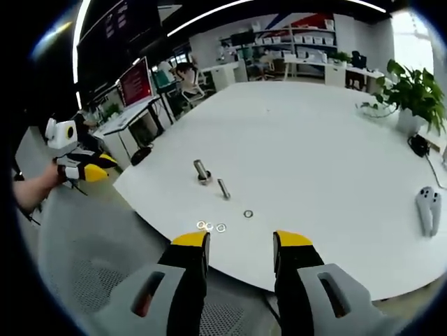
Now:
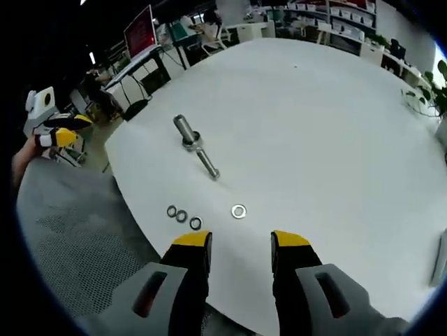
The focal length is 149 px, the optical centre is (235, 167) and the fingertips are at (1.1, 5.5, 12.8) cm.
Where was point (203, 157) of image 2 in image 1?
[222, 185]
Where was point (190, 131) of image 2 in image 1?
[204, 170]
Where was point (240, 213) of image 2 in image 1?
[250, 215]
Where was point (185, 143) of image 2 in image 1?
[200, 179]
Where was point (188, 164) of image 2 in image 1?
[204, 192]
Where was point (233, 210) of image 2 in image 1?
[244, 214]
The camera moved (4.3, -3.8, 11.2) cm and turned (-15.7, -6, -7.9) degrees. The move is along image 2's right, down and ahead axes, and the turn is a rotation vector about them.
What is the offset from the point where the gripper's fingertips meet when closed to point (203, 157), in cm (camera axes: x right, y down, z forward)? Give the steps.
Same point in image 1: (222, 185)
Lens distortion: small
With the camera's turn undone = (222, 185) rotated by (15.7, 6, 7.9) degrees = (238, 143)
Parallax in x = 238 − 203 = 35 px
Pixels from centre = 238 − 235 = 3 px
Depth = (focal length × move right − pixels from centre × move ahead) ÷ parallax = (149 × 4.3 − 3 × 11.2) ÷ 35 = (640.7 − 33.6) ÷ 35 = 607.1 ÷ 35 = 17.3 cm
Right of the camera ≈ -3.8 cm
Down from the camera ≈ -1.3 cm
From the fingertips = (right, down, depth) − fingertips = (-3.8, -1.3, 17.3) − (1.1, 5.5, 12.8) = (-4.9, -6.8, 4.5) cm
Is that point where the fingertips would close? no
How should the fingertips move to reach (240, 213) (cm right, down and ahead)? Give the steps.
Same point in image 1: (250, 215)
Lens distortion: small
With the camera's turn undone = (250, 215) rotated by (15.7, 6, 7.9) degrees = (261, 176)
Parallax in y = 176 − 213 = -37 px
Pixels from centre = 176 − 167 = 9 px
Depth = (focal length × move down − pixels from centre × move ahead) ÷ parallax = (149 × (-3.8) − 9 × 11.2) ÷ (-37) = (-566.2 − 100.8) ÷ (-37) = -667 ÷ (-37) = 18.0 cm
Right of the camera ≈ 0.6 cm
Down from the camera ≈ 5.8 cm
From the fingertips = (right, down, depth) − fingertips = (0.6, 5.8, 18.0) − (1.1, 5.5, 12.8) = (-0.5, 0.3, 5.2) cm
Is that point where the fingertips would close? no
